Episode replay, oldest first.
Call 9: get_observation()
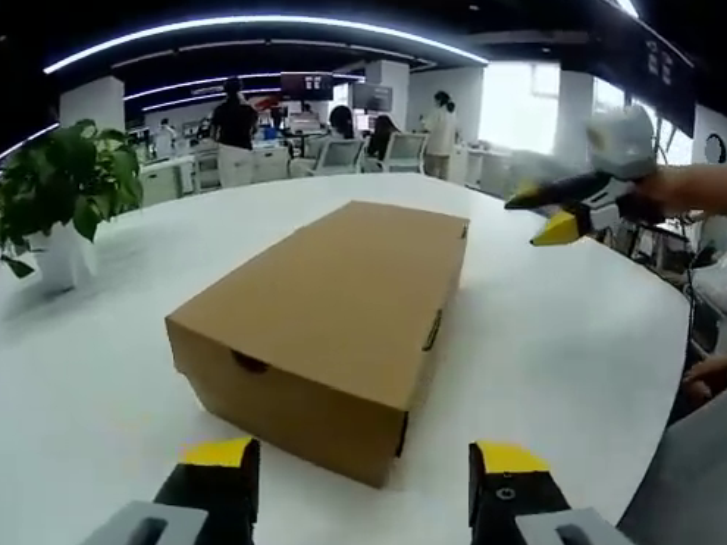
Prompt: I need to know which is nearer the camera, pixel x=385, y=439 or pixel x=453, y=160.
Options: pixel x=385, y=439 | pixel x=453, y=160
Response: pixel x=385, y=439

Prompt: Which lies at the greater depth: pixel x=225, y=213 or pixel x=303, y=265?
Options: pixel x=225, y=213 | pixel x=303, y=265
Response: pixel x=225, y=213

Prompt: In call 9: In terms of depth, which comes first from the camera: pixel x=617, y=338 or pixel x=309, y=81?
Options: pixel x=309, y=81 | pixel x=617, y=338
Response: pixel x=617, y=338

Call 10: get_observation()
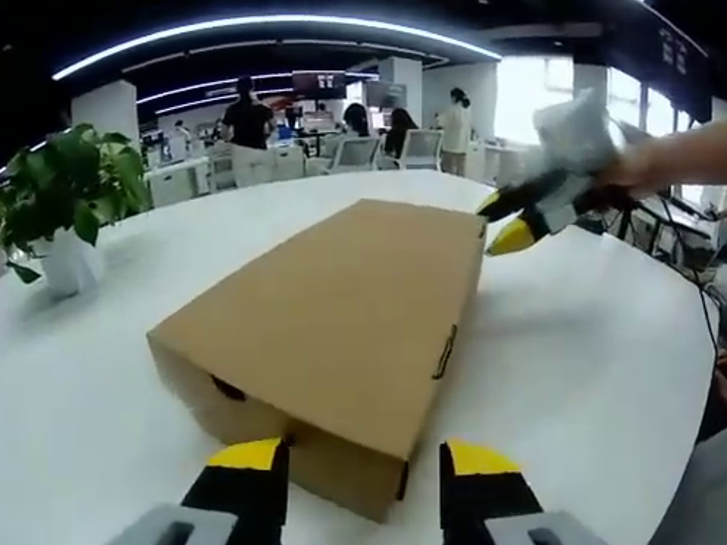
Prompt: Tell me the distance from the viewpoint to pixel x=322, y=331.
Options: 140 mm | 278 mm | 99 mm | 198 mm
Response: 140 mm

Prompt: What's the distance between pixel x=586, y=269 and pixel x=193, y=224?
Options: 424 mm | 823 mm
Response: 823 mm

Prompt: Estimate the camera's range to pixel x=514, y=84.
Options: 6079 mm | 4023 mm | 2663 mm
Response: 4023 mm

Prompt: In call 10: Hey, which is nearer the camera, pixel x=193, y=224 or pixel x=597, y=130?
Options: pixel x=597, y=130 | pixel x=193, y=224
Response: pixel x=597, y=130

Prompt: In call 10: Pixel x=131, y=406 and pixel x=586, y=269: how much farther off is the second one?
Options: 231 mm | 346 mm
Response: 231 mm

